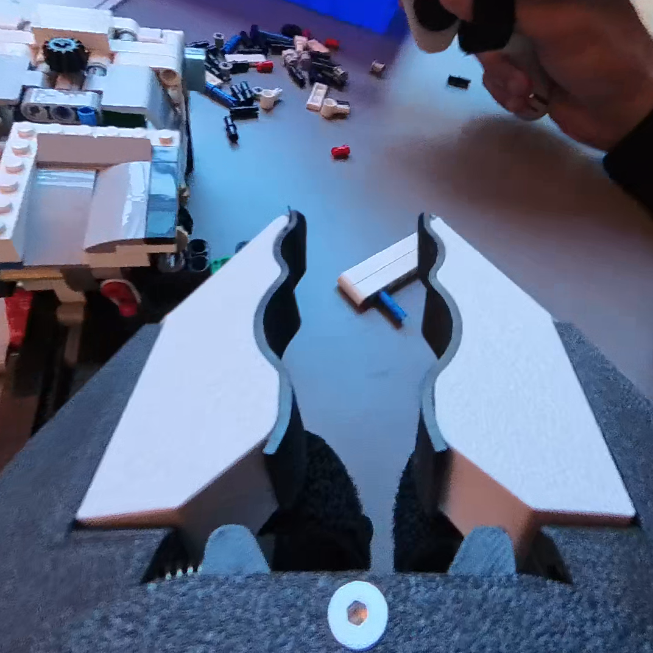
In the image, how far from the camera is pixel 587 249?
10.23 inches

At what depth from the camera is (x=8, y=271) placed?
145mm

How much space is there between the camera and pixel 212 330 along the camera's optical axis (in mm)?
96

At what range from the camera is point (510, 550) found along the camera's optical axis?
60 millimetres

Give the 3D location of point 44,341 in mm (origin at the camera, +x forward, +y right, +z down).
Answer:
(165, -88, 3)

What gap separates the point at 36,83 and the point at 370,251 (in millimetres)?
144

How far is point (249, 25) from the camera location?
1.050 ft

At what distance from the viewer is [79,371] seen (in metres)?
0.159

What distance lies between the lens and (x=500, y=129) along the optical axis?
308 mm

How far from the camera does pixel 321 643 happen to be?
5.2 cm

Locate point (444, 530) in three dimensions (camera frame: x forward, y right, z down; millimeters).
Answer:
(169, 40, 66)

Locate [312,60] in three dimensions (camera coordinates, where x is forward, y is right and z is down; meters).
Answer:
(0.303, -0.008, -0.175)

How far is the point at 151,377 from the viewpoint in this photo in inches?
3.42
